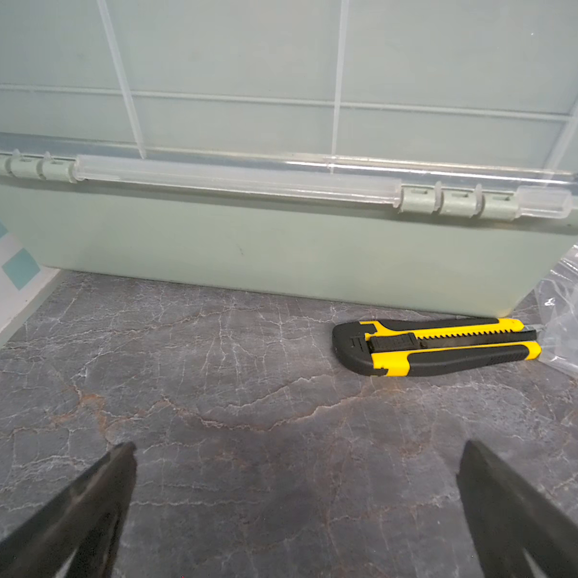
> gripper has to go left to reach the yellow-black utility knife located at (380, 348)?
no
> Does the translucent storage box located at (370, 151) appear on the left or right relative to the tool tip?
right
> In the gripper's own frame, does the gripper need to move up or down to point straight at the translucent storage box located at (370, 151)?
up
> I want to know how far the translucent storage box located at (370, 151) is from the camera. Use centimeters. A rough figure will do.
16 centimeters
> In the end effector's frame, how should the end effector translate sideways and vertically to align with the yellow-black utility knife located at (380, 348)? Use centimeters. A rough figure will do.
right: 6 centimeters, then down: 5 centimeters
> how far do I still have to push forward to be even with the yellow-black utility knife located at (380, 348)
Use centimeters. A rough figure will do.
11 centimeters
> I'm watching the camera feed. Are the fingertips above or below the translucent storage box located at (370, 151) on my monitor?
below
